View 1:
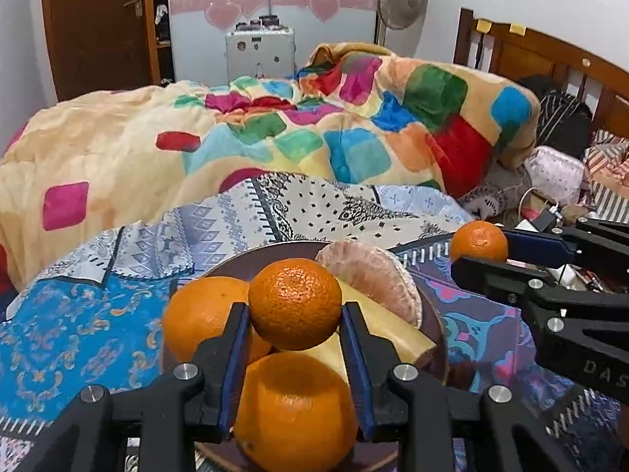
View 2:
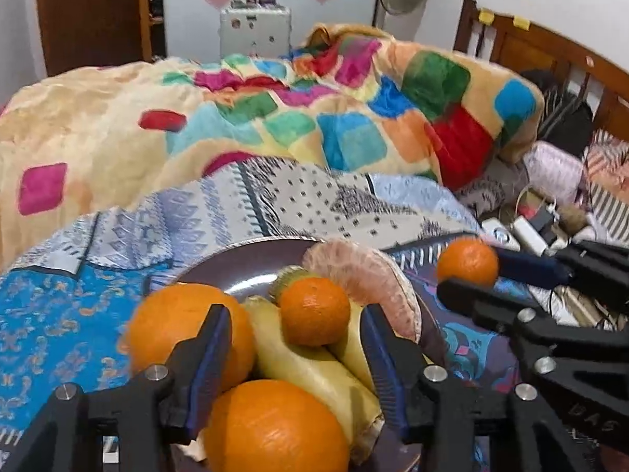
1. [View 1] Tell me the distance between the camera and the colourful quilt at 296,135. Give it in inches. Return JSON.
{"estimate_in": 22.5}
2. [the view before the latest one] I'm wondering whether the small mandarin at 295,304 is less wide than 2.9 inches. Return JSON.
{"estimate": true}
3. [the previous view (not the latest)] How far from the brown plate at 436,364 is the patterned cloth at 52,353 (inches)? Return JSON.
{"estimate_in": 11.8}
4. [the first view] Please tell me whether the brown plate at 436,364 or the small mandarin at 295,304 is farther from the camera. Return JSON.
{"estimate": "brown plate"}
